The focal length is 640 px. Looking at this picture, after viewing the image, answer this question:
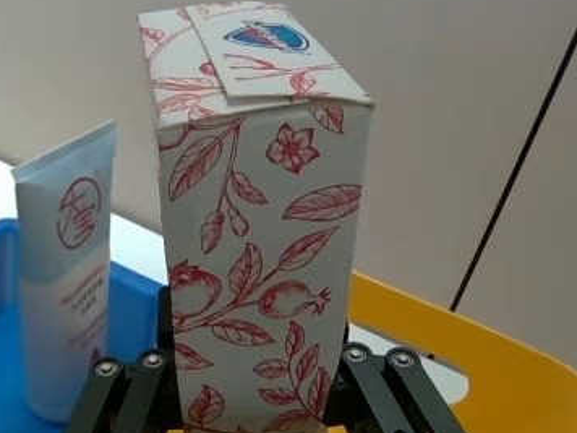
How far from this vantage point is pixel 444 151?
465 millimetres

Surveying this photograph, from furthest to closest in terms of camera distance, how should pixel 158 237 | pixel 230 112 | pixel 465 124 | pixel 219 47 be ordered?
pixel 158 237 > pixel 465 124 > pixel 219 47 > pixel 230 112

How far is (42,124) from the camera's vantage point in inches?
22.68

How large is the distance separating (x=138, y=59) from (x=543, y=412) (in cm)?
38.8

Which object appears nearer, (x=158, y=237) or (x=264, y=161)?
(x=264, y=161)

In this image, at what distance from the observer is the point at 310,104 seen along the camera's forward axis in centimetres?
10.2

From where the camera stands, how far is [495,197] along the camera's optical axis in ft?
1.532

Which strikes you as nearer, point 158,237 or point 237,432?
point 237,432

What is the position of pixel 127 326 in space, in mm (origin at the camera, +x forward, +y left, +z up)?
(394, 102, -70)

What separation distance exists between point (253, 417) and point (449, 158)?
35.5 centimetres

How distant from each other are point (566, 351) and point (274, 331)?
432mm

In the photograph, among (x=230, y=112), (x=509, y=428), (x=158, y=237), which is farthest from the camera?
(x=158, y=237)

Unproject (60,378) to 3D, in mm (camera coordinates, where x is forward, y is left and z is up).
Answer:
(339, 126, -89)

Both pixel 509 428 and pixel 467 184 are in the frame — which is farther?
pixel 467 184

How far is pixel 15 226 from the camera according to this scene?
40.7cm

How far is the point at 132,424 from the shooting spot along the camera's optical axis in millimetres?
135

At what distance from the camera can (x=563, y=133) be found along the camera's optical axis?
43.5 centimetres

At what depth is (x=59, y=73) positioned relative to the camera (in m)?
0.548

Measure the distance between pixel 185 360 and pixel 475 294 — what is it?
0.406 meters

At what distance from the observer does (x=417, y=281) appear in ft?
1.686

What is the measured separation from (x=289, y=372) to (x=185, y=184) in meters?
0.055

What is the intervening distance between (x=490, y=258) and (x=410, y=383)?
357mm

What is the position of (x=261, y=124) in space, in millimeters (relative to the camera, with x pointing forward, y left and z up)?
(101, 4, 15)
